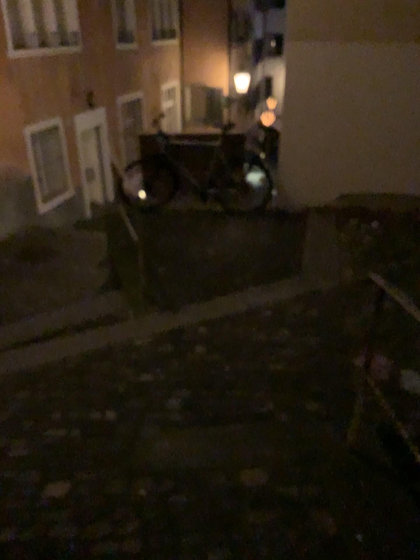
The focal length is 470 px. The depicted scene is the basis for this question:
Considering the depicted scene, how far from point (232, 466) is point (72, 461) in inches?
27.1

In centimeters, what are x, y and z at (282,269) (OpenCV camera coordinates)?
(65, -4, 421)

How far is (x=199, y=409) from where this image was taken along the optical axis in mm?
2400

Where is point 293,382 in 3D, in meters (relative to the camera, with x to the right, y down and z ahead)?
(0.47, 0.61, 2.65)

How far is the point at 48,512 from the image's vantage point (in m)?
1.72

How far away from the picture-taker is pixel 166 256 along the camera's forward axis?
4.70 m

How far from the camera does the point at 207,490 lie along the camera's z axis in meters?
1.79

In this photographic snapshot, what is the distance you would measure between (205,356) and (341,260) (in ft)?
6.14

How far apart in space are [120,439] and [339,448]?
97 cm

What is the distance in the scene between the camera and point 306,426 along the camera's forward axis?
2.19m

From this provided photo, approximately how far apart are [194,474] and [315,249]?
3004 mm

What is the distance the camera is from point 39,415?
7.83ft

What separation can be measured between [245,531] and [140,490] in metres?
0.45

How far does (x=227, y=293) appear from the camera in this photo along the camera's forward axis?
3838 millimetres

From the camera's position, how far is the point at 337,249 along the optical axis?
446 centimetres

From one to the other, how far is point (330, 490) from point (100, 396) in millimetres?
1317

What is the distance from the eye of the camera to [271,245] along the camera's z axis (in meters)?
4.84

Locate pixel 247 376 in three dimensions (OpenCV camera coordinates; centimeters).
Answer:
(22, 59, 271)
